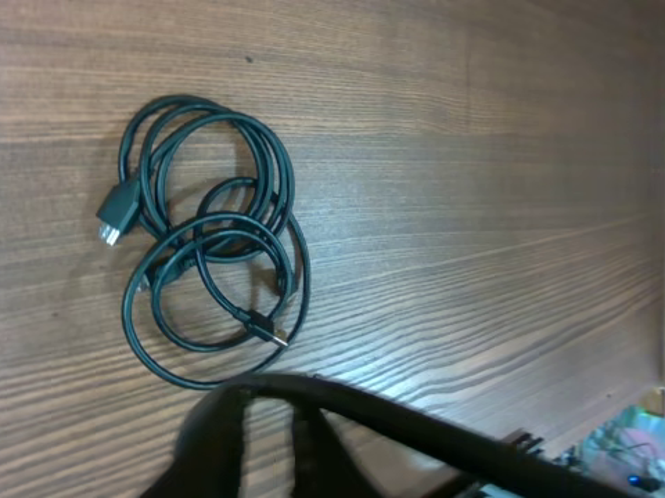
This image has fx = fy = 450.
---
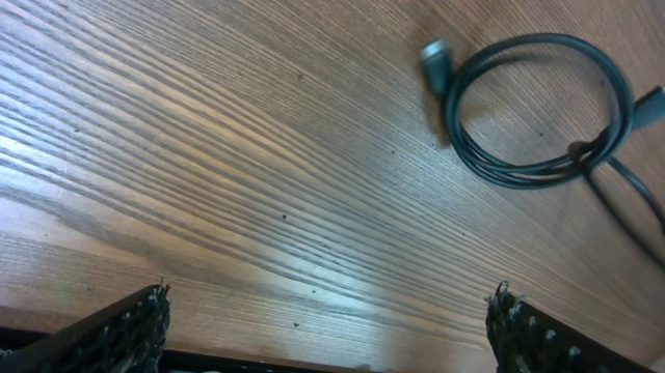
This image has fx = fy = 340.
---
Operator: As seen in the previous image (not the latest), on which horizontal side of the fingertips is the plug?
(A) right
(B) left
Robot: B
